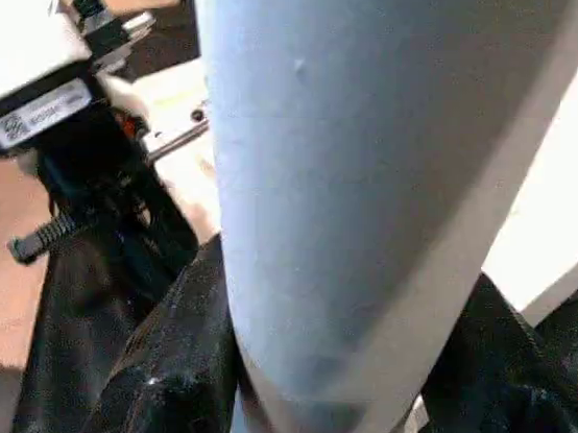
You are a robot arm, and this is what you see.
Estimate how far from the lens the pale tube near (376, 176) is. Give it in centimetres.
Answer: 4.5
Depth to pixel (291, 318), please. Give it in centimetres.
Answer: 6.1
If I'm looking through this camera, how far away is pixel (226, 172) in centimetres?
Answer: 5.5
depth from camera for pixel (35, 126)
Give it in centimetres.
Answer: 14.7
